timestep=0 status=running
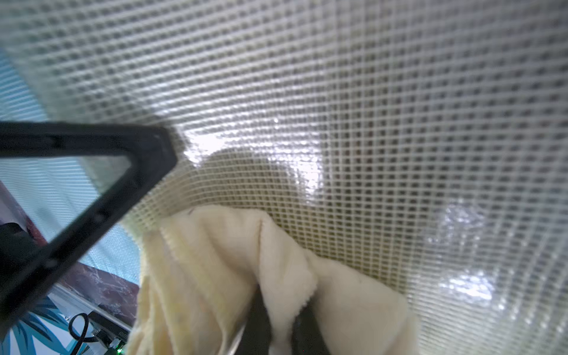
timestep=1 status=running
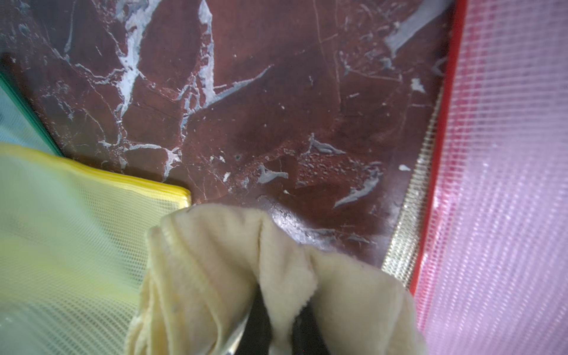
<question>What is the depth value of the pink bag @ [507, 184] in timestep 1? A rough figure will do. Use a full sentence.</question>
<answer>The estimated depth of the pink bag @ [507, 184] in timestep 1 from the camera is 10 cm.</answer>
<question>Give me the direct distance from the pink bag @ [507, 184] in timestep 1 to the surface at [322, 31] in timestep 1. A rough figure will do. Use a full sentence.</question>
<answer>The vector from the pink bag @ [507, 184] in timestep 1 to the surface at [322, 31] in timestep 1 has a length of 12 cm.</answer>
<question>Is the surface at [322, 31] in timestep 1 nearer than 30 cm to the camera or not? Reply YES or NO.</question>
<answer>YES.</answer>
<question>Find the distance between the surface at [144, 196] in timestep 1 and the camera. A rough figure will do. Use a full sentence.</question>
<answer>The range from the camera to the surface at [144, 196] in timestep 1 is 20 cm.</answer>
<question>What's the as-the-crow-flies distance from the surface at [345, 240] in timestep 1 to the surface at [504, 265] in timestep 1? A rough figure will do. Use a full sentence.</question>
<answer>The surface at [345, 240] in timestep 1 and the surface at [504, 265] in timestep 1 sit about 8 cm from each other.</answer>
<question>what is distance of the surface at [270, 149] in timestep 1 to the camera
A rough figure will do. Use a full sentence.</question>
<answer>In camera coordinates, the surface at [270, 149] in timestep 1 has a depth of 14 cm.</answer>
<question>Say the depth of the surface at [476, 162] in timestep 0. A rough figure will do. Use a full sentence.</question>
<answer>The range from the camera to the surface at [476, 162] in timestep 0 is 6 cm.</answer>
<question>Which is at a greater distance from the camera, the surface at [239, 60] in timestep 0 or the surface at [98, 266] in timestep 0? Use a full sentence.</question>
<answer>Depth comparison of the surface at [239, 60] in timestep 0 and the surface at [98, 266] in timestep 0: the farther is the surface at [98, 266] in timestep 0.</answer>
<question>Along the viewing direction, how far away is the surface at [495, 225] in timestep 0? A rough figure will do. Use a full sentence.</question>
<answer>The camera is separated from the surface at [495, 225] in timestep 0 by 6 cm.</answer>
